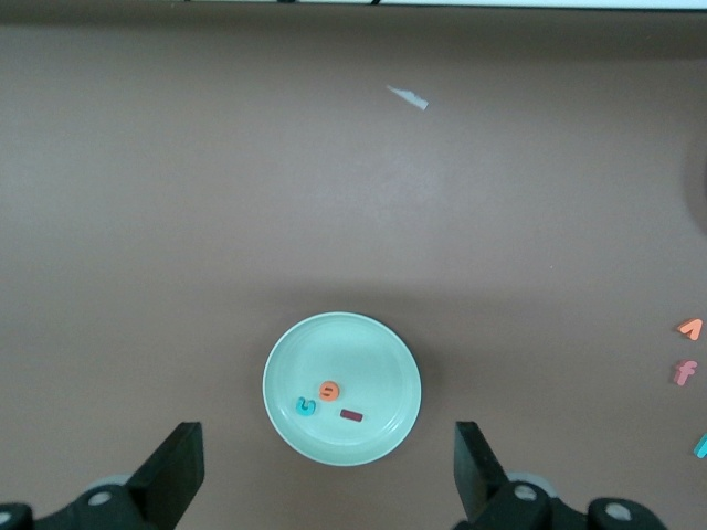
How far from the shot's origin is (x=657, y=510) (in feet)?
1.758

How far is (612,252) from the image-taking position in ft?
1.675

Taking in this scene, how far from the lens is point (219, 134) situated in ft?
1.759

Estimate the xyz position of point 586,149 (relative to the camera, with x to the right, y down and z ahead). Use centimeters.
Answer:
(27.1, -14.2, 50.2)

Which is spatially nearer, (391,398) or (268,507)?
(391,398)

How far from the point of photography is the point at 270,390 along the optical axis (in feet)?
1.774

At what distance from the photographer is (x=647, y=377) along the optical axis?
521 mm

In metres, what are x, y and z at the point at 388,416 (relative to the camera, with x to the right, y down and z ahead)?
(0.040, 0.187, 0.544)

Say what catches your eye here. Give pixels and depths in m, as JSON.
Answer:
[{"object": "green plate", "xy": [387, 353], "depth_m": 0.538}]

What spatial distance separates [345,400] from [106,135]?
460mm

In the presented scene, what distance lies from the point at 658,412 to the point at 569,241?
0.241 metres

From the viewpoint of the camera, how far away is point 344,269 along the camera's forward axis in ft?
1.771

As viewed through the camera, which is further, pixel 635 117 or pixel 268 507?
pixel 268 507

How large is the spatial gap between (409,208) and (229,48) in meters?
0.298

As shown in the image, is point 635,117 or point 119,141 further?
point 119,141

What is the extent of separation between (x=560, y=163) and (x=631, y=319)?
0.208m

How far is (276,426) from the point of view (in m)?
0.537

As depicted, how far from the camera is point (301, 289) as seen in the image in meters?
0.547
